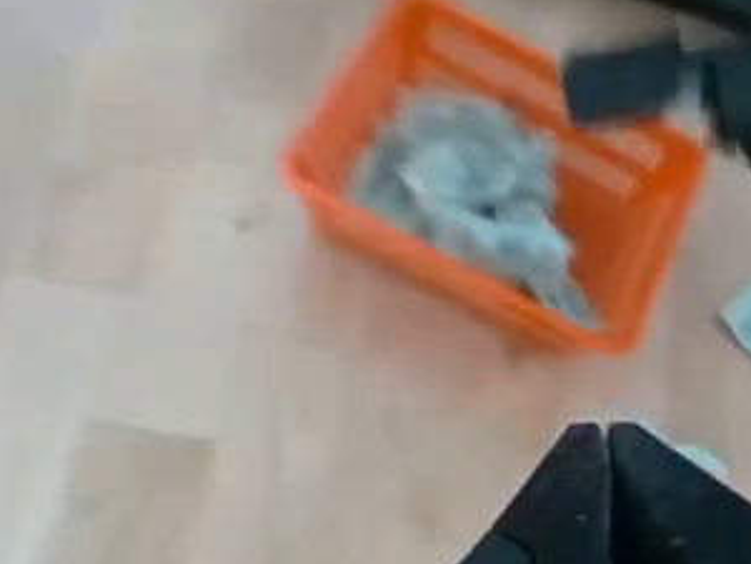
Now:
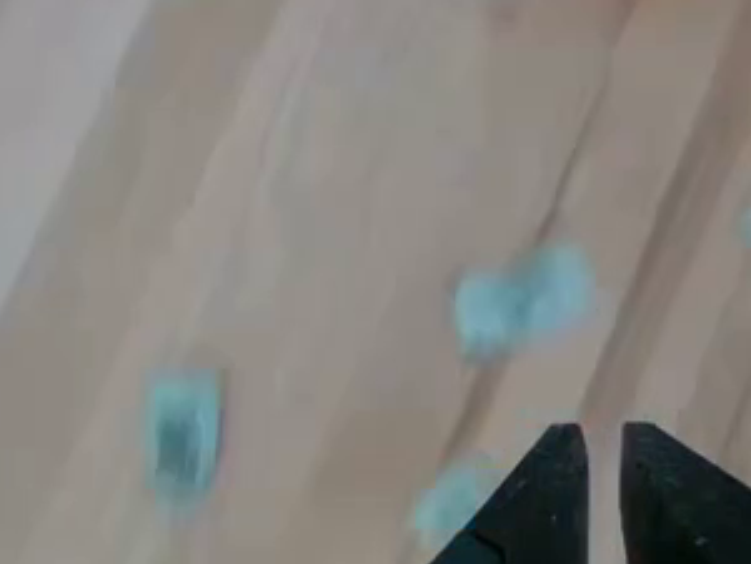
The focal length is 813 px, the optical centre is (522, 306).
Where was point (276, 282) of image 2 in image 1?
out of view
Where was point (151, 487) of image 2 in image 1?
out of view
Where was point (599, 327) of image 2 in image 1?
out of view
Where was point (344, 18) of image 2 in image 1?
out of view
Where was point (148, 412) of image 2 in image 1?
out of view
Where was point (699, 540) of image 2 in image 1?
on the gripper
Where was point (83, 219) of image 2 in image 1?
out of view
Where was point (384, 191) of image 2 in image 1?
out of view
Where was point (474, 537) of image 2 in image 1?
on the gripper
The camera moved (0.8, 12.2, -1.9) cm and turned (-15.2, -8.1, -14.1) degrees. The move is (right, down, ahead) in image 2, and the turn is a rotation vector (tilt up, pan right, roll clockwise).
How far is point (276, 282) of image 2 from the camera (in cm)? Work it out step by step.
Match in image 1: out of view, so can't triangulate
Depth ≈ 34.2 cm
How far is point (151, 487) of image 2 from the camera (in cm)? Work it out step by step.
Match in image 1: out of view, so can't triangulate
Depth ≈ 33.0 cm
